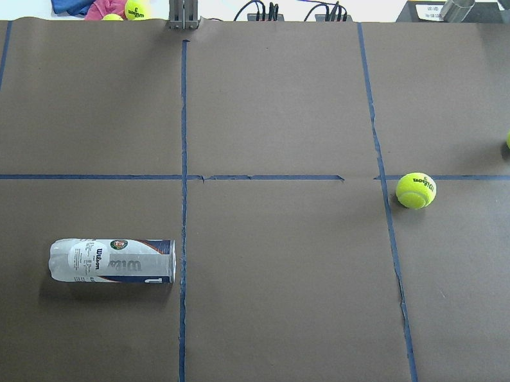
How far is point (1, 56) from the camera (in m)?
0.994
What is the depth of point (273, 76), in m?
0.986
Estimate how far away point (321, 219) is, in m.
0.866
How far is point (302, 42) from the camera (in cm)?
102.4
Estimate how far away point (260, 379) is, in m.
0.763
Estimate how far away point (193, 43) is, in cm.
101.8
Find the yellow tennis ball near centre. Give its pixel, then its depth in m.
(416, 190), 0.824 m
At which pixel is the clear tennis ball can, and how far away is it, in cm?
(71, 259), 76.2 cm
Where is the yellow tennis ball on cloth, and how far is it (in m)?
(135, 10), 1.117 m
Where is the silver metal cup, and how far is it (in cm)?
(454, 11), 107.6 cm
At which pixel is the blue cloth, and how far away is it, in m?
(79, 8), 1.171 m
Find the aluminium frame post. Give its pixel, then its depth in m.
(182, 14), 0.990 m
